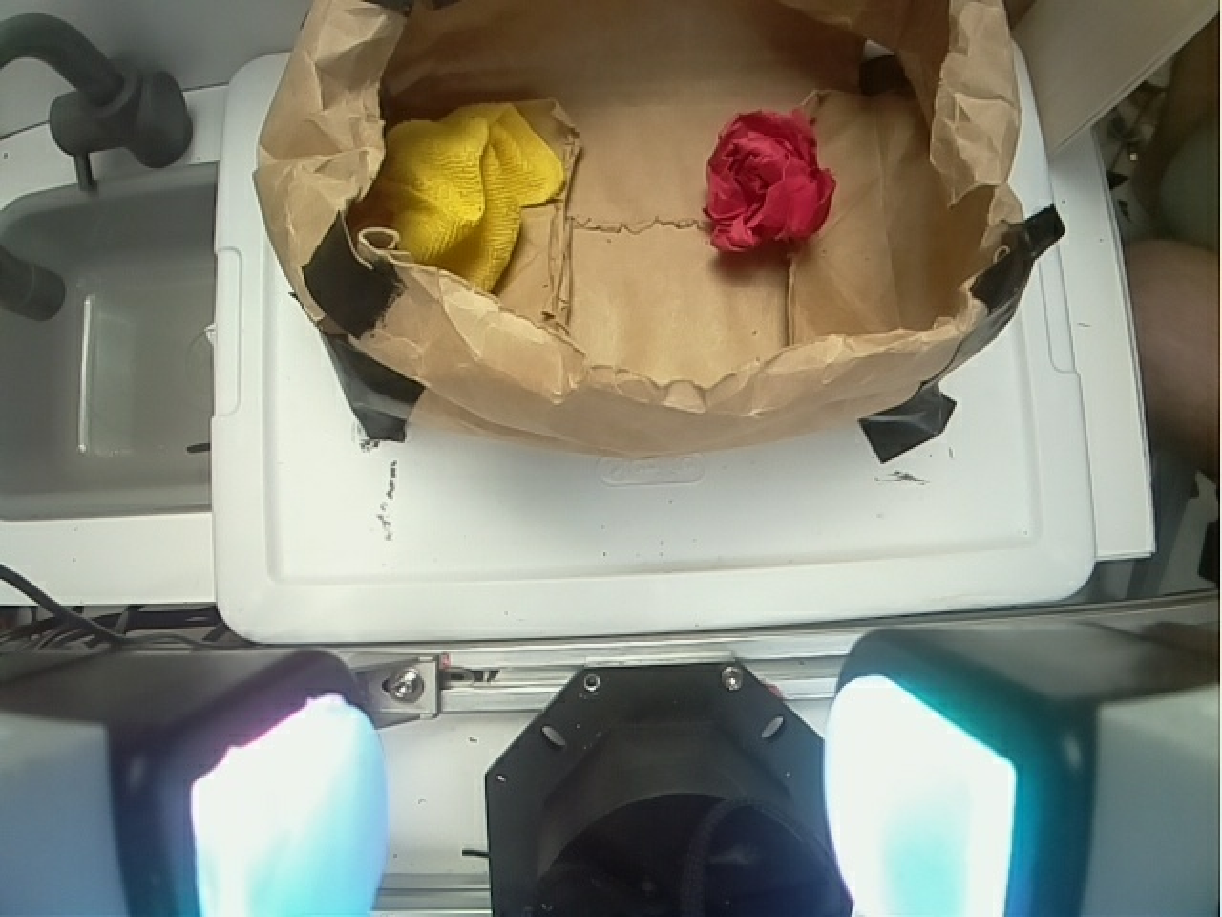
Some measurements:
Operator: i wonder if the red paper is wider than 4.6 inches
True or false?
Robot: False.
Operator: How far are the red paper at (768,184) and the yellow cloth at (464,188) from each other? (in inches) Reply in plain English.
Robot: About 4.9 inches.
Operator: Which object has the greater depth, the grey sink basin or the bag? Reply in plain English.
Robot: The grey sink basin is further away.
